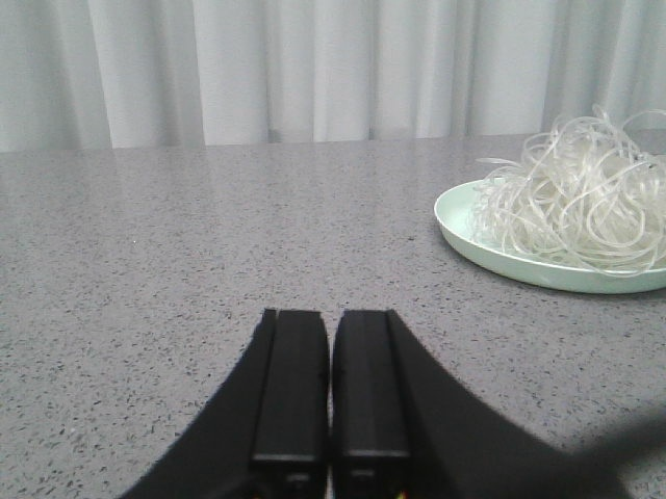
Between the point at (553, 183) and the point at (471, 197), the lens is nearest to the point at (553, 183).
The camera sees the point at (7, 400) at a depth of 9 in.
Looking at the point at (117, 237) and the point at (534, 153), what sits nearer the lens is the point at (534, 153).
